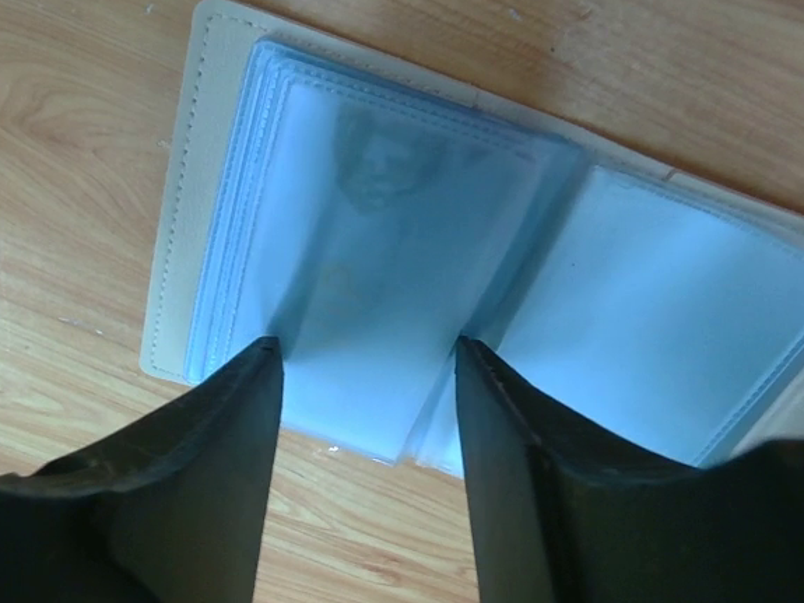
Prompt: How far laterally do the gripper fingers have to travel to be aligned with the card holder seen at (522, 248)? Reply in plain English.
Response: 1.6 inches right to line up with the card holder seen at (522, 248).

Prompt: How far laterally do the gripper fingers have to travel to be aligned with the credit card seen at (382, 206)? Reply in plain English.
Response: 0.4 inches right to line up with the credit card seen at (382, 206).

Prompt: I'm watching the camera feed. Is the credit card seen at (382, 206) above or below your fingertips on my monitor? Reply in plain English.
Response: In the shot, the credit card seen at (382, 206) is above the fingertips.

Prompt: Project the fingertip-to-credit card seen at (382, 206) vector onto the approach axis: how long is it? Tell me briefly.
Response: About 0.6 inches.

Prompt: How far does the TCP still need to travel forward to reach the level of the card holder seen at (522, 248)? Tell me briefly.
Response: 0.4 inches in the pointing direction.

